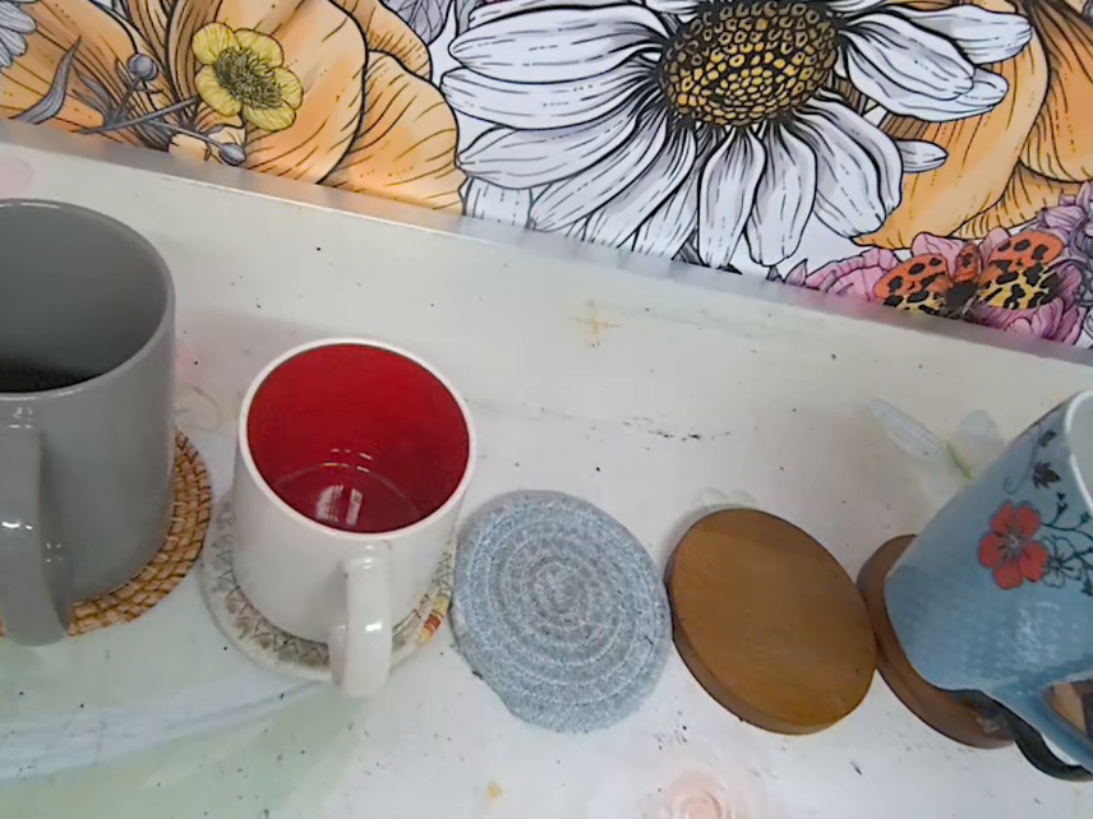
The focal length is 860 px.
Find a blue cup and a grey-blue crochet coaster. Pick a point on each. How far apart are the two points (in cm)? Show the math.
Blue cup: at (1084, 563), depth ≈ 26.3 cm
Grey-blue crochet coaster: at (557, 600), depth ≈ 38.9 cm
Difference in the image plane ≈ 16.6 cm
Depth difference = 38.9 − 26.3 = 12.6 cm
Straight-line distance = √(difference in the image plane² + depth difference²) = √(16.6² + 12.6²) = 20.8 cm
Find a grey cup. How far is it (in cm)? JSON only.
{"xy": [21, 302], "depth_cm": 29.3}
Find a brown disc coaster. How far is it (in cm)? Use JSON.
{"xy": [769, 616], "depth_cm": 41.6}
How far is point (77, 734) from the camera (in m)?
0.30
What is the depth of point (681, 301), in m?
0.56
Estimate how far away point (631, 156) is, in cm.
55.1
